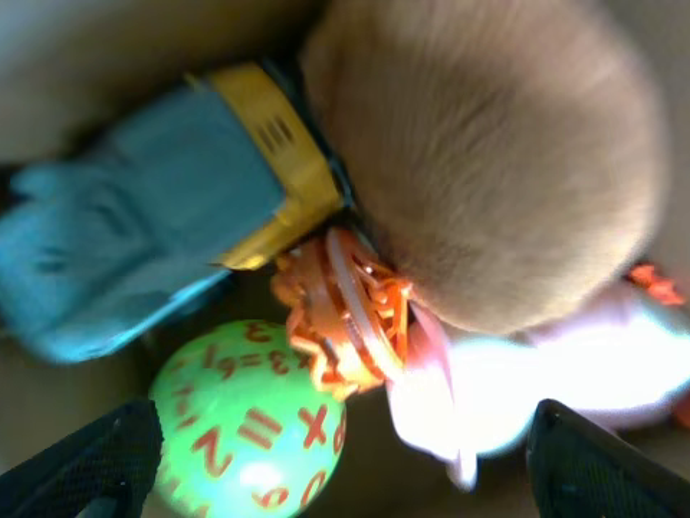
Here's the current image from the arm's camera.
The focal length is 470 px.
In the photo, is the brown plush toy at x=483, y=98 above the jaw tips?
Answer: Yes.
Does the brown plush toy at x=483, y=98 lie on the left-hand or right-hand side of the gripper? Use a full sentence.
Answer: The side of the gripper that the brown plush toy at x=483, y=98 is on is the right.
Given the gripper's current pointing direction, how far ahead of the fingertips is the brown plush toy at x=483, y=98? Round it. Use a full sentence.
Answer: The forward offset of the brown plush toy at x=483, y=98 from the gripper's fingertips along the gripper's axis is 0.03 m.
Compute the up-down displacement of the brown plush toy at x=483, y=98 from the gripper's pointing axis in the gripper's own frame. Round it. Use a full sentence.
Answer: The TCP, moving up or down in the tool frame to center on the brown plush toy at x=483, y=98, needs to go 0.06 m up.
